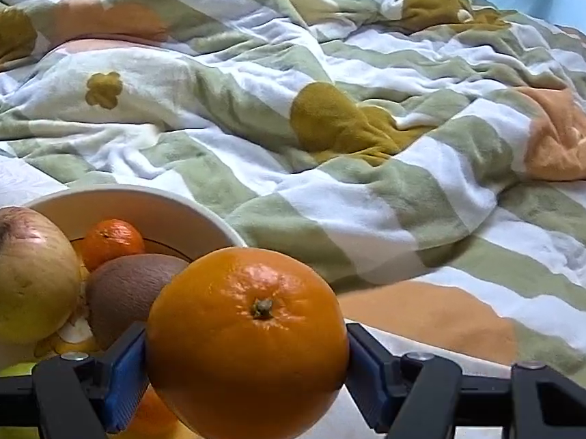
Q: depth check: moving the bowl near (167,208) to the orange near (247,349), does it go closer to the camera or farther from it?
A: Closer
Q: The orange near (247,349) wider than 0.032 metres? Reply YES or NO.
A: YES
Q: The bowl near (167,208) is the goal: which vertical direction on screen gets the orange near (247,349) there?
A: Up
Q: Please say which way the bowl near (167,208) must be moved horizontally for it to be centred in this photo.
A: Right
